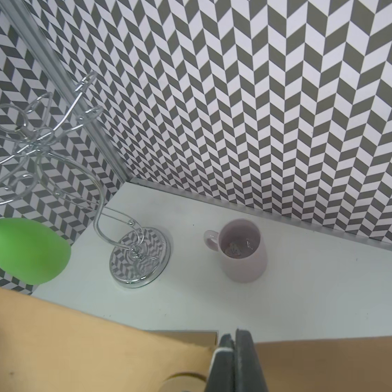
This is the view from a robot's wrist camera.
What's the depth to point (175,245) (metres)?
0.583 metres.
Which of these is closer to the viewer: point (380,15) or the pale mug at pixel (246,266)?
Point (380,15).
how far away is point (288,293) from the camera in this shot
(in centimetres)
44.5 centimetres.
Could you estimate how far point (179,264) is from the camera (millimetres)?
546 millimetres.
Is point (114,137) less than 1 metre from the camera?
Yes.
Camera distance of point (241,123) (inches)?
17.4 inches.
